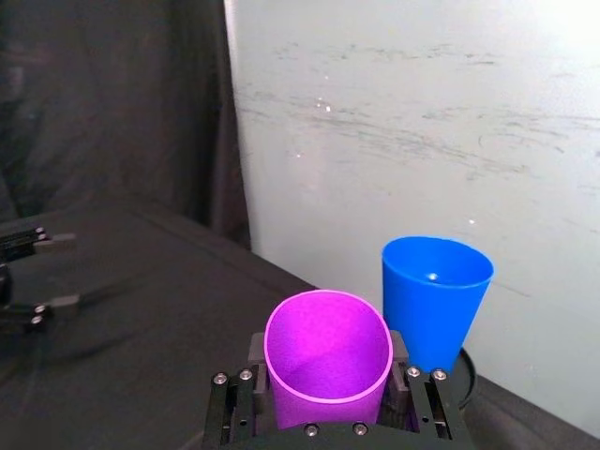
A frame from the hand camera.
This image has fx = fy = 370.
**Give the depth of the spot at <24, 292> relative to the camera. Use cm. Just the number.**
47.4

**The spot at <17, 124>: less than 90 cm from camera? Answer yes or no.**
Yes.

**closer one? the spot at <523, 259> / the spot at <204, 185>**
spot at <523, 259>

